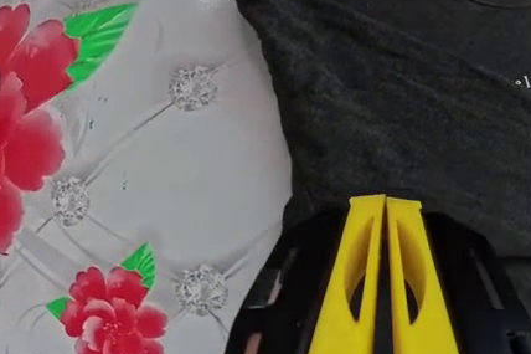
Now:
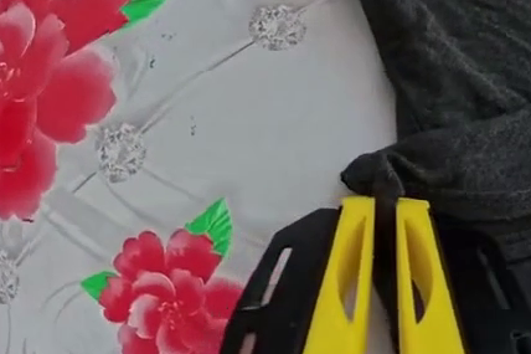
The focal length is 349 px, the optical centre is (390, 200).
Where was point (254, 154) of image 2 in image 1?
[172, 206]
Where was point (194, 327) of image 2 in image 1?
[130, 343]
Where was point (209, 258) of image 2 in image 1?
[139, 290]
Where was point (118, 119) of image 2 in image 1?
[67, 173]
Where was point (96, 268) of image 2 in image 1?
[56, 294]
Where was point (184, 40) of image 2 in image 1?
[116, 102]
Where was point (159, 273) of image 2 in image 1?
[103, 300]
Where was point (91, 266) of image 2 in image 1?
[53, 292]
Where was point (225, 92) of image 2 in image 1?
[148, 151]
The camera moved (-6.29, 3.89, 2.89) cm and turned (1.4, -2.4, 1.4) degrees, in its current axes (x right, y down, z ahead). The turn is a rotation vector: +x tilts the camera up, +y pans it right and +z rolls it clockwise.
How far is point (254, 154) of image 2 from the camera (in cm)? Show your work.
Same point in image 1: (172, 206)
Lens distortion: too large to triangulate
Depth ≈ 18.8 cm
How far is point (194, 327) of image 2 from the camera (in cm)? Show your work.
Same point in image 1: (130, 343)
Lens distortion: too large to triangulate
Depth ≈ 16.5 cm
